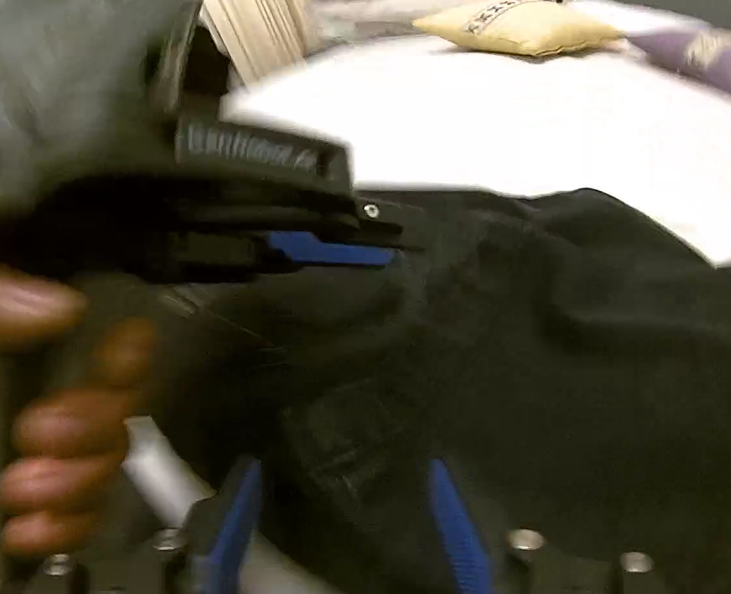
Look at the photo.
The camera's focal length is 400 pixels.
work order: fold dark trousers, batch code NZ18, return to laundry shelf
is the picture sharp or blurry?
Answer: pretty blurry, with motion blur
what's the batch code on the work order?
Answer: NZ18
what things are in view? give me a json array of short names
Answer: ["dark pants", "yellow cushion", "purple cushion", "white surface", "hand", "black grippers with blue fingertips"]
How far from the camera would you say the spot at pixel (500,395) is? (Unit: cm) No need to be exact.
Answer: Somewhere near 19 cm.
The spot at pixel (592,490): less than 30 cm from camera?
Answer: yes
Taking the spot at pixel (225,548) as the closer one, how much farther is the spot at (473,118)? (Unit: cm) No need to be exact.
Answer: by 45 cm
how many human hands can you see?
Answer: there's one hand in view.
